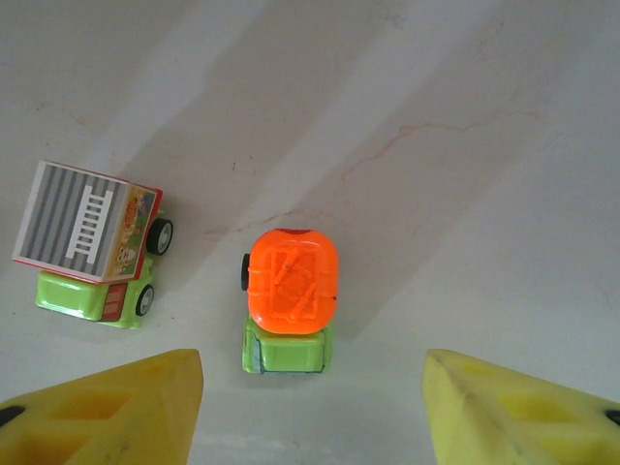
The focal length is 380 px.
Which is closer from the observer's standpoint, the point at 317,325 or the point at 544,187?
the point at 317,325

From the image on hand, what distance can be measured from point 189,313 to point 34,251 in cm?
5.3

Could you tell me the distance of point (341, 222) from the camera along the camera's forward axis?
13.9 cm

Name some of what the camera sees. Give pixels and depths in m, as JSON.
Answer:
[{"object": "end truck", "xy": [292, 292], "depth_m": 0.103}]

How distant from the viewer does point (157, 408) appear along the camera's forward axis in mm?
69

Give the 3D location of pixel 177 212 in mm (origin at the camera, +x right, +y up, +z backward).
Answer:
(-47, 7, -139)

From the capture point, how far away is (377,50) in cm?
14.2

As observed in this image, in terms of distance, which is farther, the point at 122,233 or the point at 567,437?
the point at 122,233

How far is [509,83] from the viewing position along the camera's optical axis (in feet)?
0.464

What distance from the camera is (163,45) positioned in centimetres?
14.1

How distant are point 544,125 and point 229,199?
0.395 ft

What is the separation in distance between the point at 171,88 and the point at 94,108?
0.097ft

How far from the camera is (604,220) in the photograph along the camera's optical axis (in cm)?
13.9

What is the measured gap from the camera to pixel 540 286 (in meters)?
0.138

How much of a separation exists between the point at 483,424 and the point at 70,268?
0.103 meters

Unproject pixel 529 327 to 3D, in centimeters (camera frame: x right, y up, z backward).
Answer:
(8.1, -3.5, -13.7)

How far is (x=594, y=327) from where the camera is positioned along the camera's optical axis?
0.138m

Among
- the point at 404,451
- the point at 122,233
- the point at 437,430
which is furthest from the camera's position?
the point at 404,451
